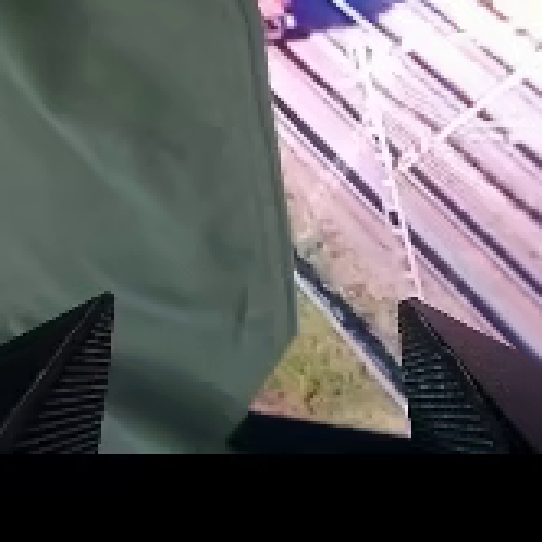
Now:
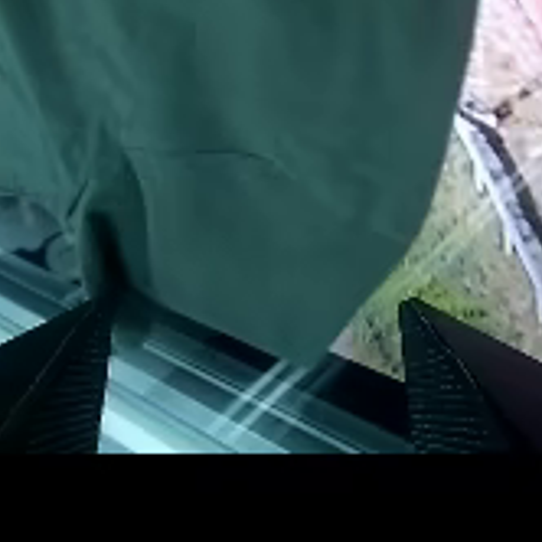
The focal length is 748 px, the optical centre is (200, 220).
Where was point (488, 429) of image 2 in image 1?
on the gripper
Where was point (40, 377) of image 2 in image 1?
on the gripper
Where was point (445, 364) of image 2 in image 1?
on the gripper
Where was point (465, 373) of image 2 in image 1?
on the gripper
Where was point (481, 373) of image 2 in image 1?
on the gripper
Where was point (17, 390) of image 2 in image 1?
on the gripper
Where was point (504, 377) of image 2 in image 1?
on the gripper
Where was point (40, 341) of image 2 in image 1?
on the gripper
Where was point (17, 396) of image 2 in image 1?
on the gripper
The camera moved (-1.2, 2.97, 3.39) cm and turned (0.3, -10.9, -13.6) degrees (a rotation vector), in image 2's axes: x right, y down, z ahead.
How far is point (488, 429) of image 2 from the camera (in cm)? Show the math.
Same point in image 1: it moves with the camera, so can't triangulate
Estimated depth ≈ 13.4 cm
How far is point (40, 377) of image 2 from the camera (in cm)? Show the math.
Same point in image 1: it moves with the camera, so can't triangulate
Estimated depth ≈ 13.4 cm
